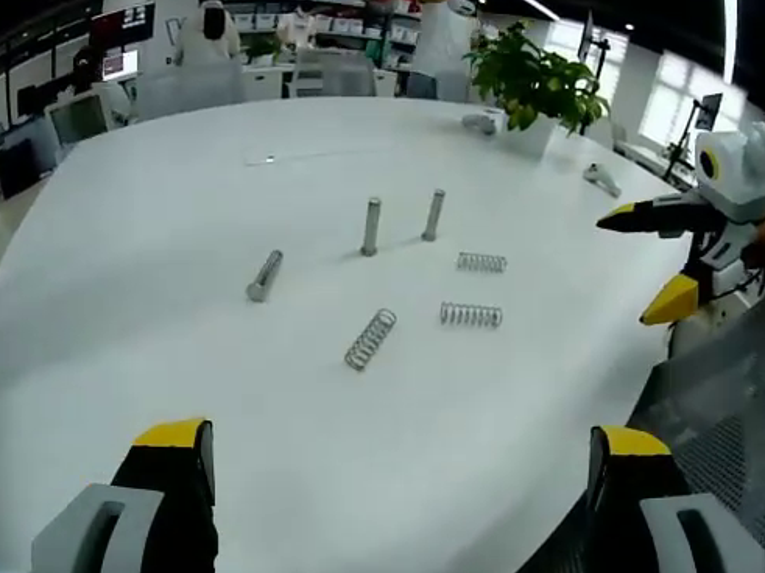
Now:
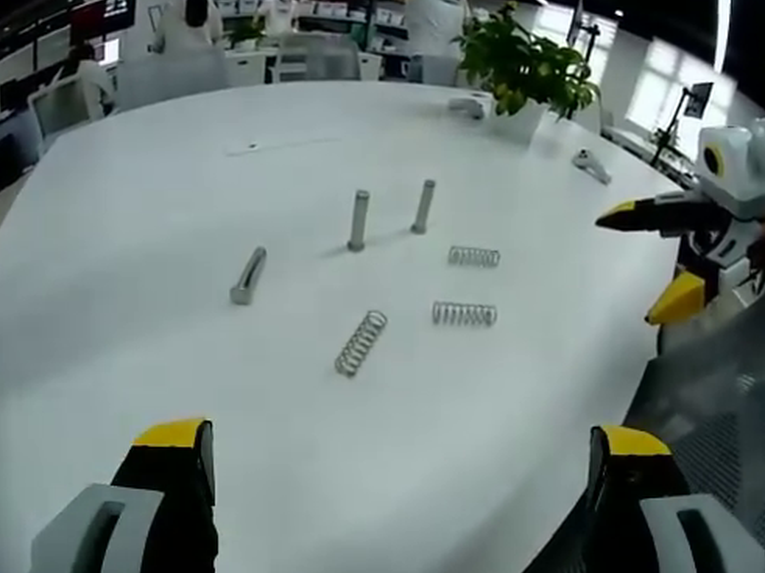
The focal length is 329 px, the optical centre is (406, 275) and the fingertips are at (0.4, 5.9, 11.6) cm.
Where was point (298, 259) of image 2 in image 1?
[312, 263]
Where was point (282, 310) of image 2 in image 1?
[295, 310]
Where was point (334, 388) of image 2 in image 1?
[342, 382]
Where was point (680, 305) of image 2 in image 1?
[674, 307]
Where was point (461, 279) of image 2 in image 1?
[469, 283]
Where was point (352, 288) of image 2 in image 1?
[364, 290]
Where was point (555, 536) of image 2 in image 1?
[552, 536]
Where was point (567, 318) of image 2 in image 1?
[573, 322]
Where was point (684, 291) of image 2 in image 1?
[679, 293]
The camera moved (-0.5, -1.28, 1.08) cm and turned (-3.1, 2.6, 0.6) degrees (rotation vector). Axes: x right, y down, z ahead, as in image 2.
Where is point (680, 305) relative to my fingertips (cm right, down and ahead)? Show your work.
In image 1: (674, 307)
Lens distortion: too large to triangulate
Depth ≈ 15.9 cm
Right of the camera ≈ 17.8 cm
Down from the camera ≈ 2.0 cm
From the fingertips = (right, down, depth) − fingertips = (17.8, 2.0, 15.9) − (0.4, 5.9, 11.6) = (17.4, -3.9, 4.3) cm
Between the fingers? no
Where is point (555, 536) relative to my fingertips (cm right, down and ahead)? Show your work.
In image 1: (552, 536)
Lens distortion: too large to triangulate
Depth ≈ 14.1 cm
Right of the camera ≈ 9.3 cm
Down from the camera ≈ 16.3 cm
From the fingertips = (right, down, depth) − fingertips = (9.3, 16.3, 14.1) − (0.4, 5.9, 11.6) = (8.9, 10.4, 2.5) cm
Between the fingers? no
